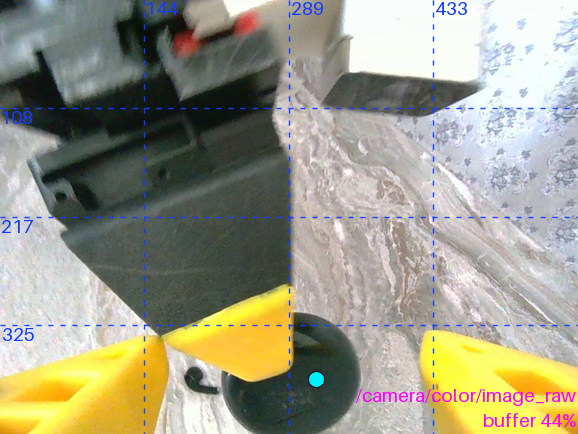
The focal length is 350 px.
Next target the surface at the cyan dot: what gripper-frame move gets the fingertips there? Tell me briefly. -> That's 8 millimetres to the right, 24 millimetres down and 11 millimetres forward.
